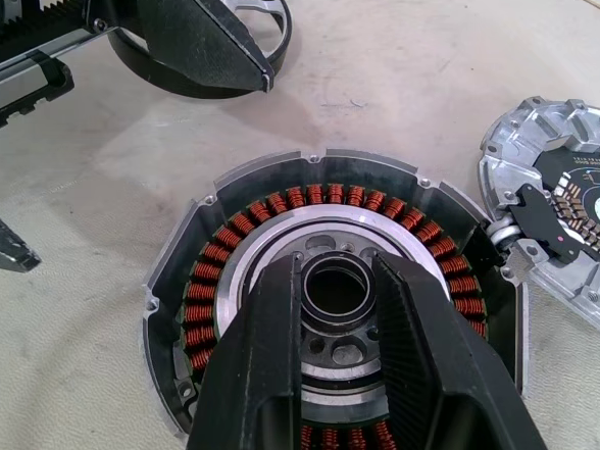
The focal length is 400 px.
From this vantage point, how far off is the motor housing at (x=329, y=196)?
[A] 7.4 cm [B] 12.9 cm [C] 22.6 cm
B
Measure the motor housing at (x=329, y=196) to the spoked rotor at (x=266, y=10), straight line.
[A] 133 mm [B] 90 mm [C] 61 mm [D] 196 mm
A
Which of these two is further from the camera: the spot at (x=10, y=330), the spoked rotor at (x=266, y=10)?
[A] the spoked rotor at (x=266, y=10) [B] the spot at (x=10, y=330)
A
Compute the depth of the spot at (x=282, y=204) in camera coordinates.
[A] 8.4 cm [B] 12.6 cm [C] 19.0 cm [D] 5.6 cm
B
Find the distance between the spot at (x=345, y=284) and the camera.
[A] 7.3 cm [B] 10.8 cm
B
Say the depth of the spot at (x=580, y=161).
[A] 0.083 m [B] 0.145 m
B
